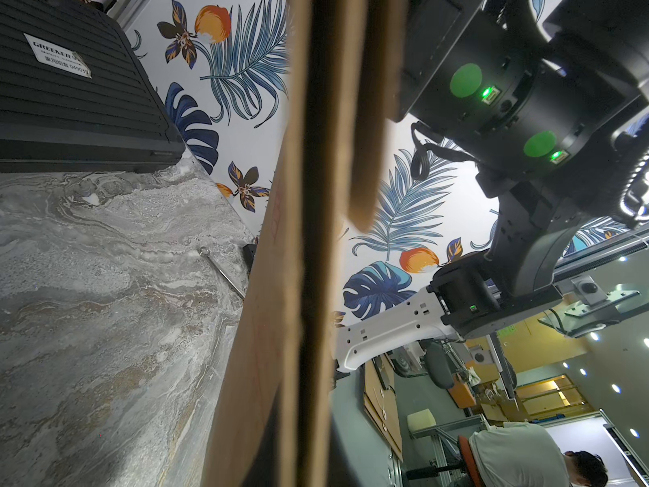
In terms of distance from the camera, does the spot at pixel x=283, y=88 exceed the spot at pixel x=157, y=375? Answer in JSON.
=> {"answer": true}
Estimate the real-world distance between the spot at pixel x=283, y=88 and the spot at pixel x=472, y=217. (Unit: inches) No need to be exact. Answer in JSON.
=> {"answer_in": 21}
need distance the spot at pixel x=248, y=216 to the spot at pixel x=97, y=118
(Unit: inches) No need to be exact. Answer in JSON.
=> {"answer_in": 18}
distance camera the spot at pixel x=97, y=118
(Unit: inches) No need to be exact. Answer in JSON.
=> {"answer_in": 13}
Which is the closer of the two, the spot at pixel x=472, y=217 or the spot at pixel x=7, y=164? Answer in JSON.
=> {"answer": "spot at pixel x=7, y=164"}
